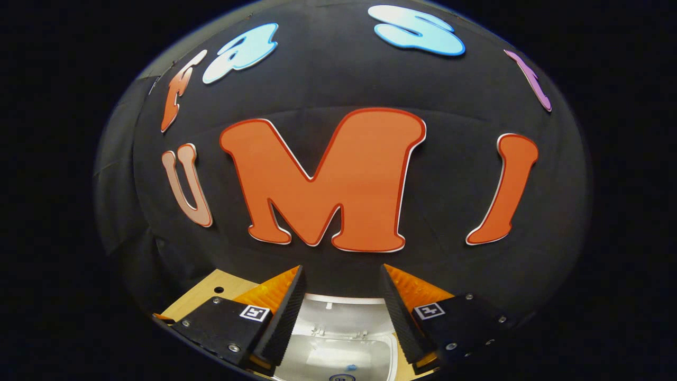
**Question:** From the camera, how far is point [246, 188]?
1) 28.3 centimeters
2) 47.5 centimeters
**Answer:** 1

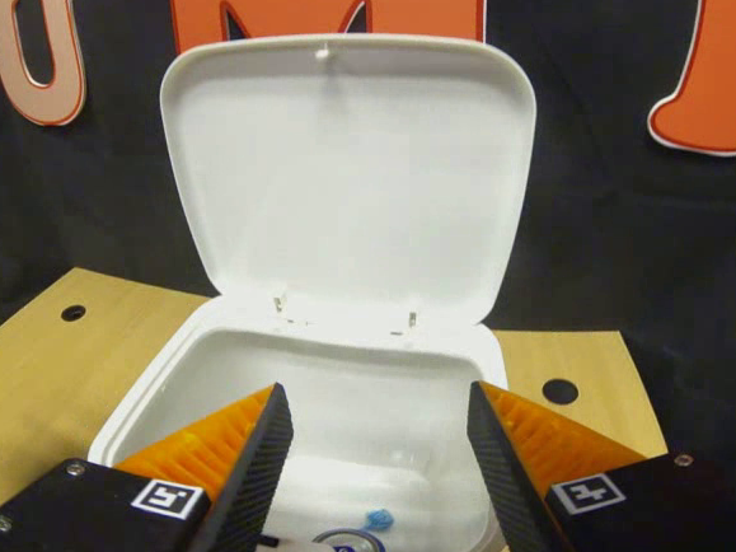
**Question:** From the camera, how far is point [57, 173]?
1) 47.8 centimeters
2) 29.0 centimeters
3) 17.6 centimeters
4) 10.7 centimeters
**Answer:** 1

